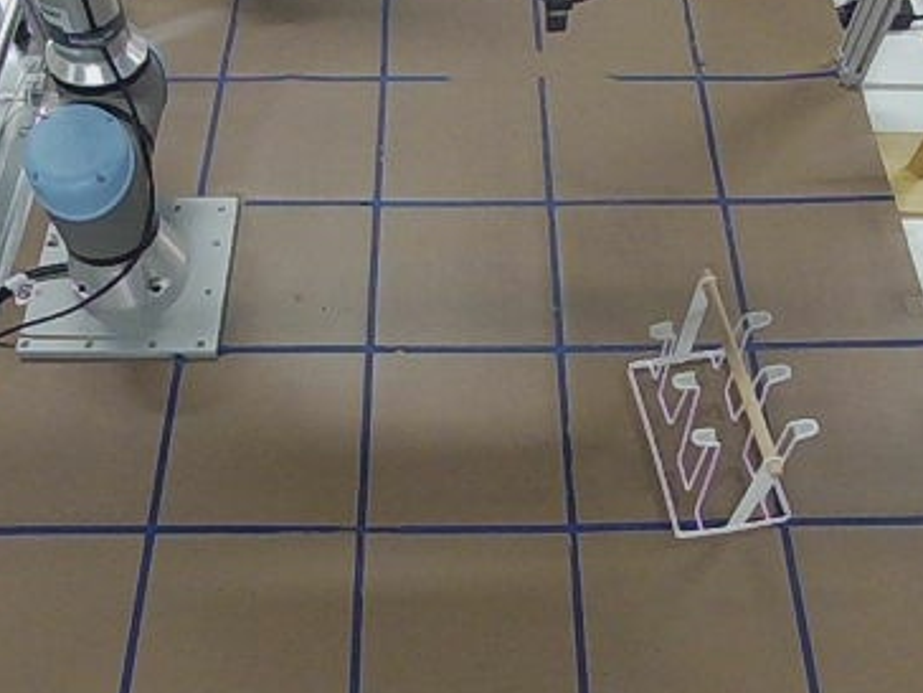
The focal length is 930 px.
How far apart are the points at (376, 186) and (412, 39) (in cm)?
30.7
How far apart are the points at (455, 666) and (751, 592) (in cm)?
33.6
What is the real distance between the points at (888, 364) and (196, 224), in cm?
92.0
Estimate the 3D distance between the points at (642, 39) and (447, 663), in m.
1.009
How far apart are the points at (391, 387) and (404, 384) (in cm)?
1.6
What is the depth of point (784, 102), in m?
1.393
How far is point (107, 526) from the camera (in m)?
1.063
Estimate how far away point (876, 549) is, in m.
1.044
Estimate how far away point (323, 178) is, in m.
1.322
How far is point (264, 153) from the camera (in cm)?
134.4
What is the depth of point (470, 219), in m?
1.286
